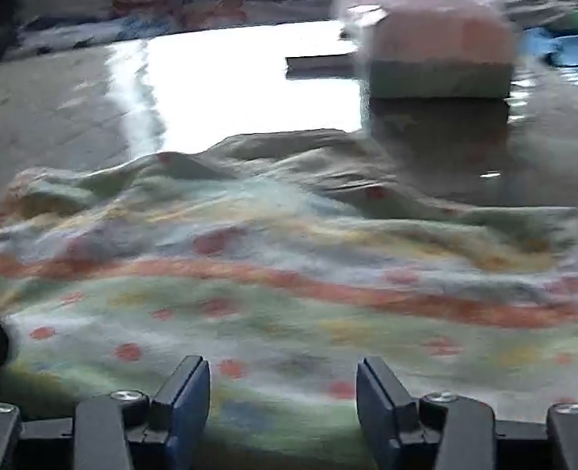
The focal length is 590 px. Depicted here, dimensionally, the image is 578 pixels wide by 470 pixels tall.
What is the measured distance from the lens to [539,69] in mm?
482

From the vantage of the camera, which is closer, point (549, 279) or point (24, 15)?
point (549, 279)

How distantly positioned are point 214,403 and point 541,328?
119mm

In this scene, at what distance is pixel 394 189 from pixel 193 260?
10.5 cm

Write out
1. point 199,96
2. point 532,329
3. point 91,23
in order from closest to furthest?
point 532,329 → point 199,96 → point 91,23

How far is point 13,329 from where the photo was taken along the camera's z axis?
19.9 centimetres

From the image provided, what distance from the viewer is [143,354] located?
190 mm

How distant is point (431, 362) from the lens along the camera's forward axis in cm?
19.0

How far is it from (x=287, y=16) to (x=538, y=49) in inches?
31.27

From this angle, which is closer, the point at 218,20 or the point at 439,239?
the point at 439,239

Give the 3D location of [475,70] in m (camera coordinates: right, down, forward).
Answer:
(0.137, -0.120, 0.403)

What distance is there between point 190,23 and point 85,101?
4.755 feet

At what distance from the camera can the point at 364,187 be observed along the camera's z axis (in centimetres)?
28.1

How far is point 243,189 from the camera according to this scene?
27.8 centimetres

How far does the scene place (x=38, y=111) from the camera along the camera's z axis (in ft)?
1.50

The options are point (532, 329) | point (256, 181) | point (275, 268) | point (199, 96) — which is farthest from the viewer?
point (199, 96)

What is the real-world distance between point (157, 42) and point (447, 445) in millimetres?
600

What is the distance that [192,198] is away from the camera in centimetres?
27.3

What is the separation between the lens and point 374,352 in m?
0.19

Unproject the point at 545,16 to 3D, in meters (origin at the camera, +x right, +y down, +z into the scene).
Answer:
(0.853, -0.726, 1.726)

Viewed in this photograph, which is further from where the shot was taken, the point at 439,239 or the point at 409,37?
the point at 409,37

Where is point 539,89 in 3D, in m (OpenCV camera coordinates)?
(0.206, -0.119, 0.441)

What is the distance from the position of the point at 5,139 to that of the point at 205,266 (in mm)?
277
